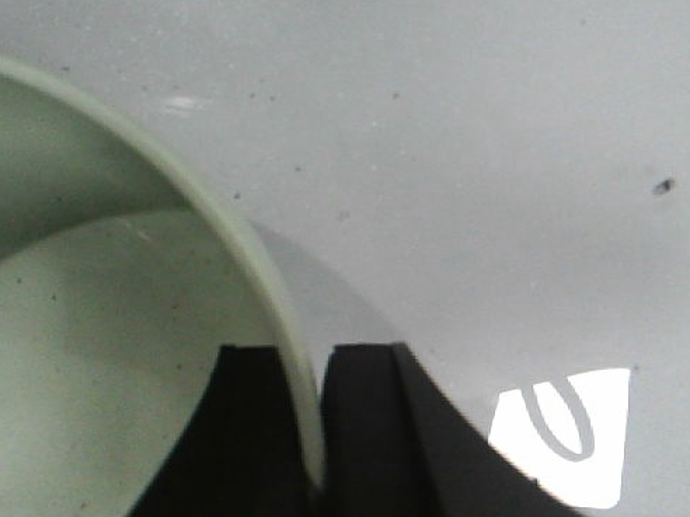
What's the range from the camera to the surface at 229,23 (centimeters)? 15.8 cm
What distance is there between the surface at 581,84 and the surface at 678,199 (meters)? 0.033 m
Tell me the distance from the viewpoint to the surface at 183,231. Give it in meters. 0.153 m
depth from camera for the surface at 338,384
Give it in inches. 4.0 in
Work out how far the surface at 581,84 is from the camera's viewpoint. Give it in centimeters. 15.4 cm
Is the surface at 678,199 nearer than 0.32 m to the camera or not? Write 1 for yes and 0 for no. 1
